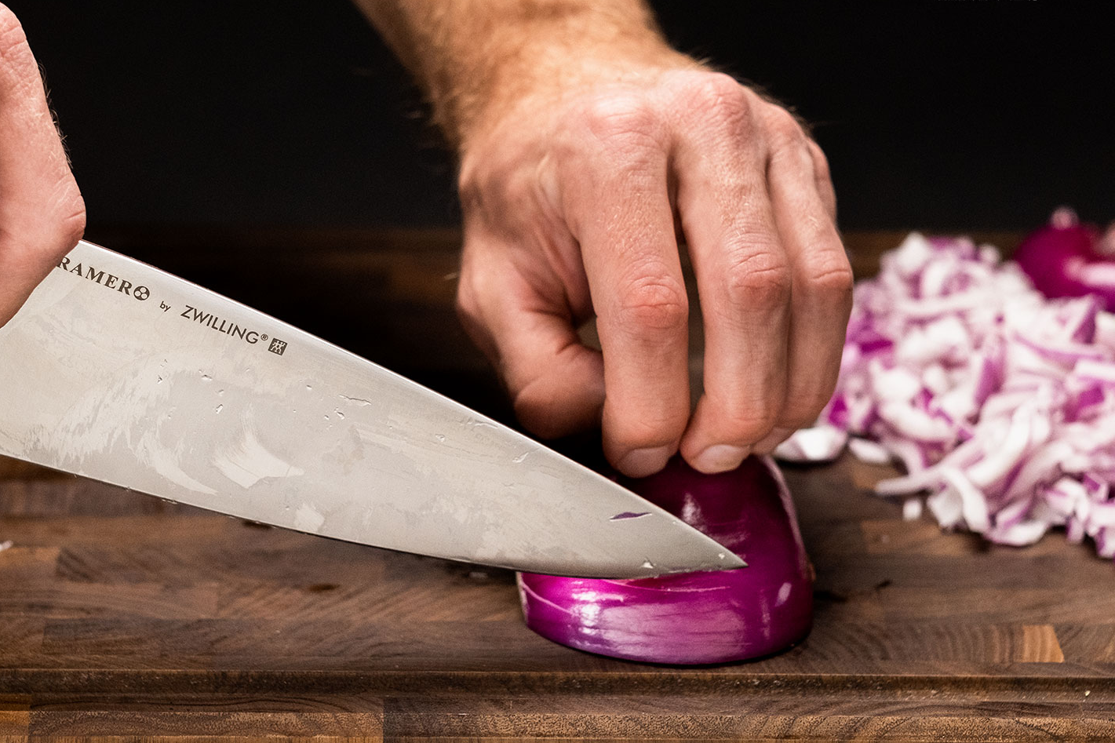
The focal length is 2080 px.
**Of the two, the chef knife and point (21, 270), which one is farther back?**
the chef knife

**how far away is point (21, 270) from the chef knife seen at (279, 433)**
10.1 centimetres

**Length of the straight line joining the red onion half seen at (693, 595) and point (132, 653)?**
13.7 centimetres

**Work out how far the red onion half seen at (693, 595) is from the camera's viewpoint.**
50.2 centimetres

